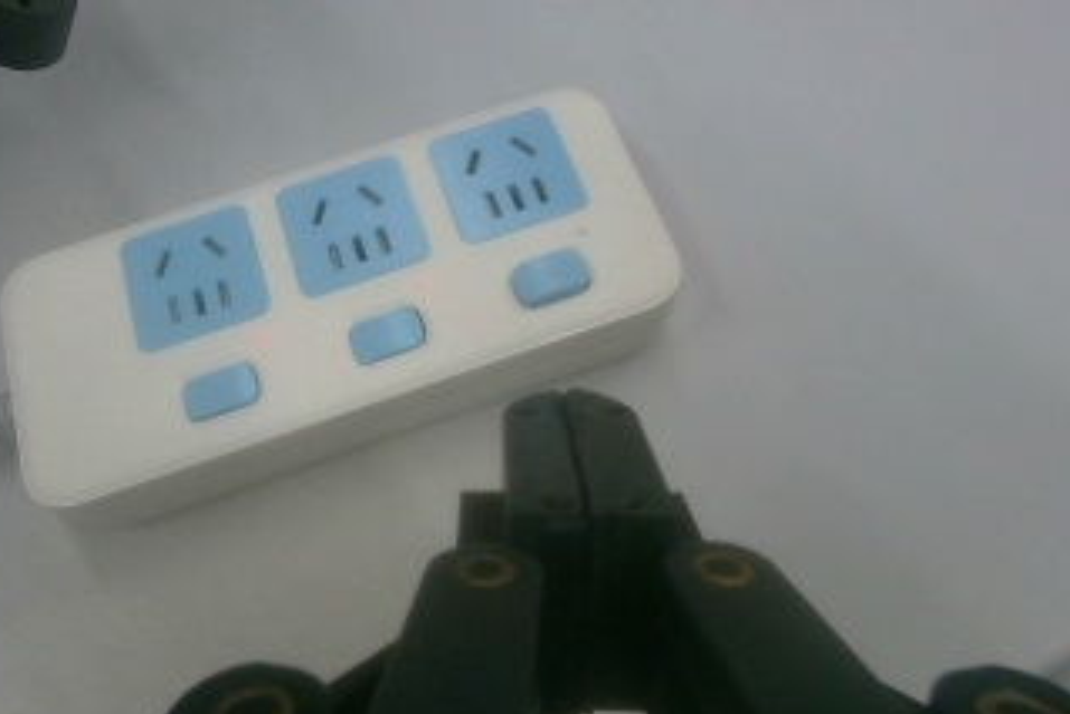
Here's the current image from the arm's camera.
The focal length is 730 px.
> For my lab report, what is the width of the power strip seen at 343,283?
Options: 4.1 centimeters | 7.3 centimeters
7.3 centimeters
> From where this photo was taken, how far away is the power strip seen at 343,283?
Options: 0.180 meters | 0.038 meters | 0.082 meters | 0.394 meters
0.180 meters
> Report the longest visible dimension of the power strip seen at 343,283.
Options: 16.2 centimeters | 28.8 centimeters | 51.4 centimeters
16.2 centimeters
